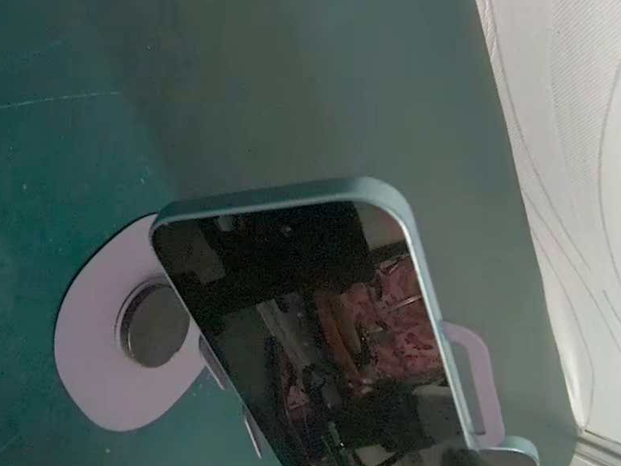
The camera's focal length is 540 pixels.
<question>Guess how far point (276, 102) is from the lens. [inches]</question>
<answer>About 10.4 inches.</answer>
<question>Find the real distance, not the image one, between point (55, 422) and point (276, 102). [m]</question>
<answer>About 0.164 metres.</answer>
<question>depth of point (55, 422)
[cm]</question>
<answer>About 20.3 centimetres.</answer>
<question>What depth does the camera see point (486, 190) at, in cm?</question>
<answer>About 48.0 centimetres.</answer>
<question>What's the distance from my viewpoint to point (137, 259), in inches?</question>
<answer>About 8.4 inches.</answer>
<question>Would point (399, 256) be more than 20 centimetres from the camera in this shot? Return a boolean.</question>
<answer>False</answer>
